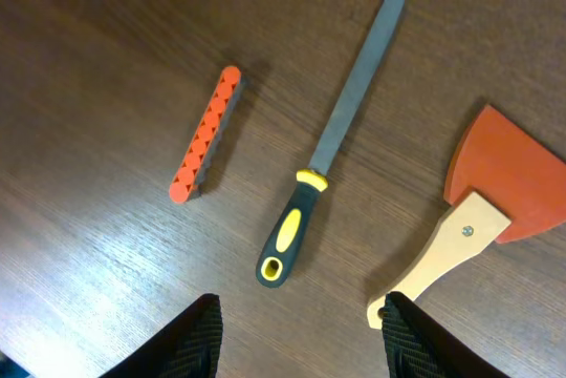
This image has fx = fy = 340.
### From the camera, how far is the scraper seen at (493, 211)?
The scraper seen at (493, 211) sits about 23.8 centimeters away.

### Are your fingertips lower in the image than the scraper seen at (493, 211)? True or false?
True.

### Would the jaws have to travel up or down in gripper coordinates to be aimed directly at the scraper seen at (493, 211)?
In the gripper's own frame, the vertical direction toward the scraper seen at (493, 211) is down.

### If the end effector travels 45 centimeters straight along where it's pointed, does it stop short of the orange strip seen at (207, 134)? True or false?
False.

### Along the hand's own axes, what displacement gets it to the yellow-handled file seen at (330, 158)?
The fingertips will meet the yellow-handled file seen at (330, 158) after a gripper-frame move of 2.1 centimeters to the right, 2.3 centimeters down and 18.0 centimeters forward.

